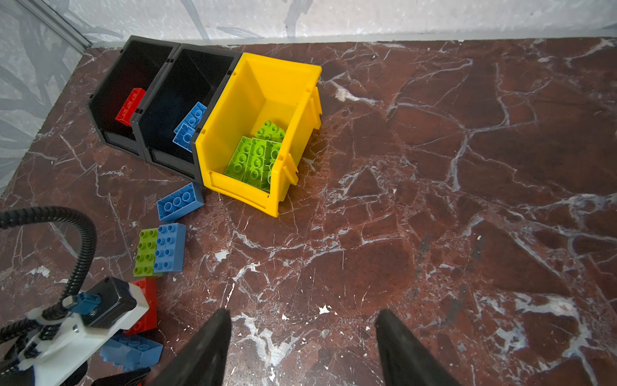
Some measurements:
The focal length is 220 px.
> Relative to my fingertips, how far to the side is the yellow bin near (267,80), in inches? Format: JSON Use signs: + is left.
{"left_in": 2.1}
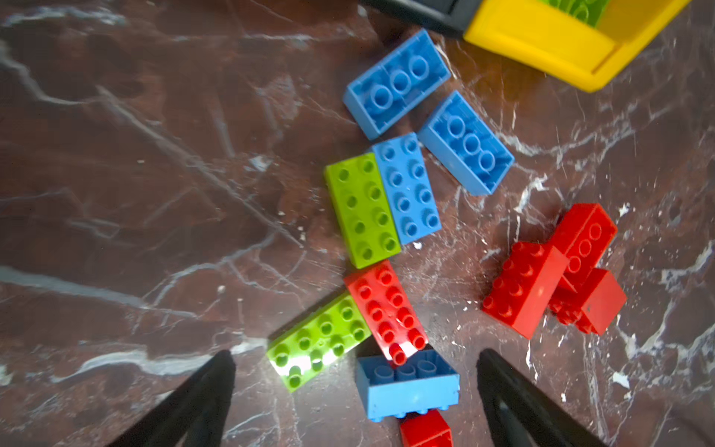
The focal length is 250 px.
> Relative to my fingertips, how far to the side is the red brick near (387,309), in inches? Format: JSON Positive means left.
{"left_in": -0.8}
